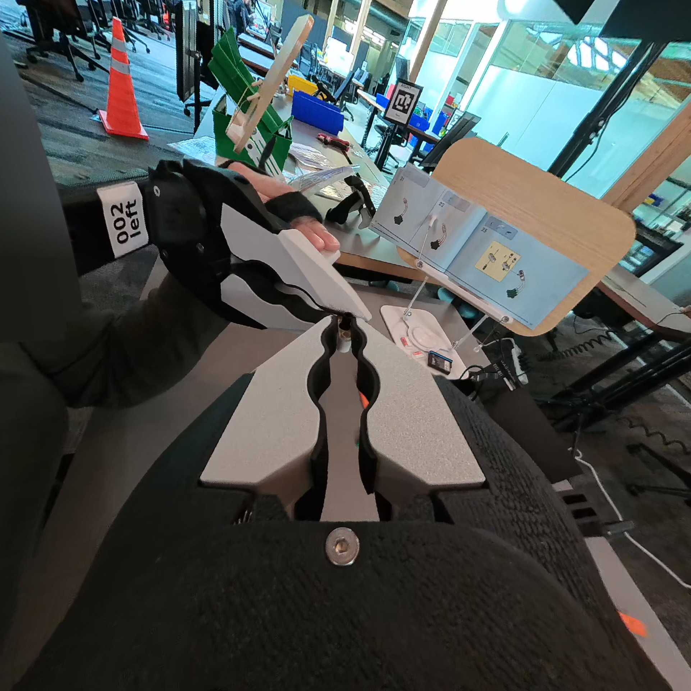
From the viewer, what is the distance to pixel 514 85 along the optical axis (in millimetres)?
4625

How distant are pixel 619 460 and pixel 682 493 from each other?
0.895 feet

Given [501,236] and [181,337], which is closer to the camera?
[181,337]

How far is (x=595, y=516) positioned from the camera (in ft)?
1.469

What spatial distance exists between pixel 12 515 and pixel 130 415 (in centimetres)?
14.7

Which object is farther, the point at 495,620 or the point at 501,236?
the point at 501,236

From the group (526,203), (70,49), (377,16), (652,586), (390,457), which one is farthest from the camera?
(377,16)

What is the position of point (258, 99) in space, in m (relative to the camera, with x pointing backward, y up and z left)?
(-0.558, 0.474, 0.168)

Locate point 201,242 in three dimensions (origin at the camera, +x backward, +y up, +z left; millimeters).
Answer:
(-178, 63, 89)

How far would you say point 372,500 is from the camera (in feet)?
1.297

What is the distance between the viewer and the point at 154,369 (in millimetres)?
323

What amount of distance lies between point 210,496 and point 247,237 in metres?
0.137

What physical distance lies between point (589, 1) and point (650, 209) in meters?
4.650

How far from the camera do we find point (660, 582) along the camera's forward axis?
1287 mm

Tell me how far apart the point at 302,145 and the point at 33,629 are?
1.467m

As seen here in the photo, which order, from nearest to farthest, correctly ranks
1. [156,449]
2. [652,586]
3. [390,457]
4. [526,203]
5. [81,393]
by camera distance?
[390,457]
[81,393]
[156,449]
[526,203]
[652,586]

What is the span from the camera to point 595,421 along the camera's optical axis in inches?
68.60

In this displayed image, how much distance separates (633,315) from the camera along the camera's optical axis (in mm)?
1315

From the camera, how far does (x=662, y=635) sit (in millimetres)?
408

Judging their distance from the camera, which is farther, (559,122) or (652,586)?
(559,122)

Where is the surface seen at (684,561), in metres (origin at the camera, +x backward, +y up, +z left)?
(-1.409, -1.049, -1.639)

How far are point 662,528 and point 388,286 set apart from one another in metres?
2.004

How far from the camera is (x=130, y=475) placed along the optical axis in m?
0.320
